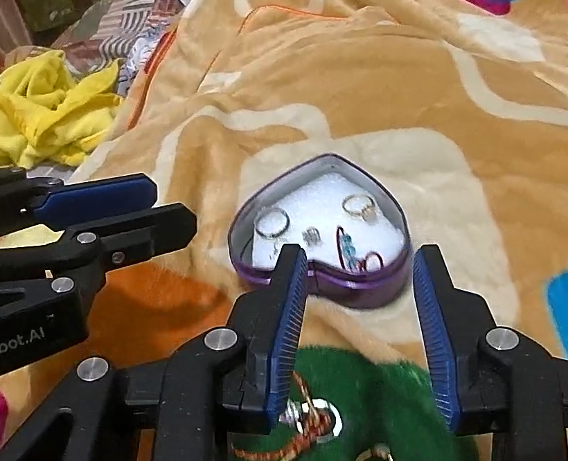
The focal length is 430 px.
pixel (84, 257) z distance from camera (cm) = 13
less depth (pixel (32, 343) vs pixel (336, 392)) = pixel (32, 343)
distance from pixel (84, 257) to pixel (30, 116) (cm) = 60
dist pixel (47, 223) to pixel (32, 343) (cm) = 8
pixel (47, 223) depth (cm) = 16
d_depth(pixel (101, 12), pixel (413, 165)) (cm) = 79
